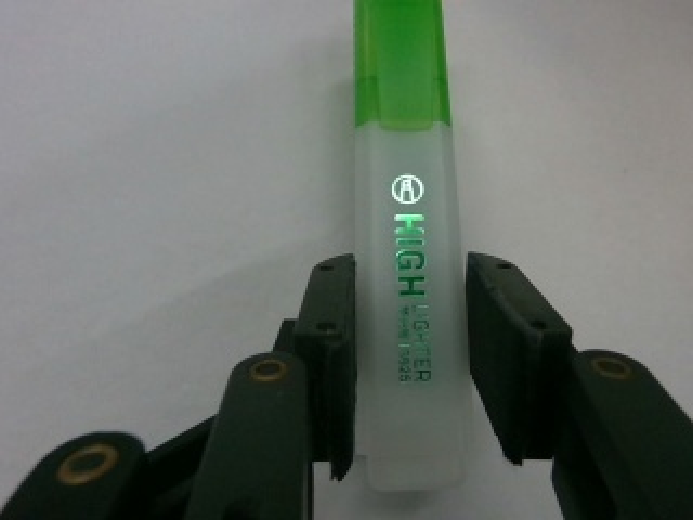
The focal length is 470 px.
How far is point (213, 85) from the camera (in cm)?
13.9
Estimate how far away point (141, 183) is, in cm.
12.8
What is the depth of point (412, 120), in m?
0.094
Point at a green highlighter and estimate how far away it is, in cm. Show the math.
Position in the image: (414, 386)
Edges: (356, 246), (457, 244)
Size in the image = √((457 - 356)² + (246 - 244)²) = 101 px
Physical size ≈ 1.9 cm
Depth = focal length × physical size / size in the image = 470 × 1.9 / 101 = 8.8 cm
